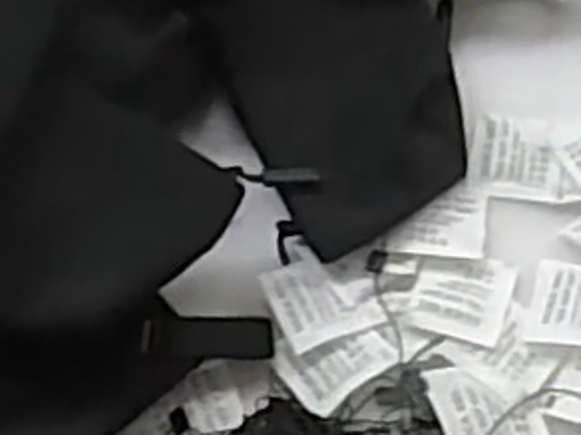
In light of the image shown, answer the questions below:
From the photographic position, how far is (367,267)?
1.604 ft

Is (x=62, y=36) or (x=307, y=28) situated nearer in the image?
(x=62, y=36)

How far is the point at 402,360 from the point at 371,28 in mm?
152

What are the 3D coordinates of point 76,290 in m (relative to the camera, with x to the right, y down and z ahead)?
(-0.080, 0.027, 0.446)

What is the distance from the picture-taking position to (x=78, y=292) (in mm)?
446

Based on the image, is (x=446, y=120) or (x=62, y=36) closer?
(x=62, y=36)

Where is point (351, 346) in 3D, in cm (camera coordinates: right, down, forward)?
(2.4, 5.2, 47.5)

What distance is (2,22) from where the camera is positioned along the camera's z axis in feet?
1.470

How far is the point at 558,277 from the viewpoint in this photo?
1.590 feet

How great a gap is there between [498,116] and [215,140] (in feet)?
0.419

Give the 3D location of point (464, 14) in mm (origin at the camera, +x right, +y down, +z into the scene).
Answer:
(82, -95, 546)

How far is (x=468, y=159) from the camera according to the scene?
1.681 feet

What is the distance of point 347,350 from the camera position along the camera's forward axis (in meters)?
0.475

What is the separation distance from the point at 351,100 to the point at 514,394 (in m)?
0.140

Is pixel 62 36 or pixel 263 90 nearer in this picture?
pixel 62 36

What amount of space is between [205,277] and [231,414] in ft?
0.204

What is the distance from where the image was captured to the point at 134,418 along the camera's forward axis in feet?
1.540

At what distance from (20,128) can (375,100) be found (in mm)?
151

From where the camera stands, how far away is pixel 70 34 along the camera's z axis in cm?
46.2

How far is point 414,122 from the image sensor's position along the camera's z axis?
1.612 feet

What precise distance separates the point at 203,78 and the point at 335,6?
0.068 meters
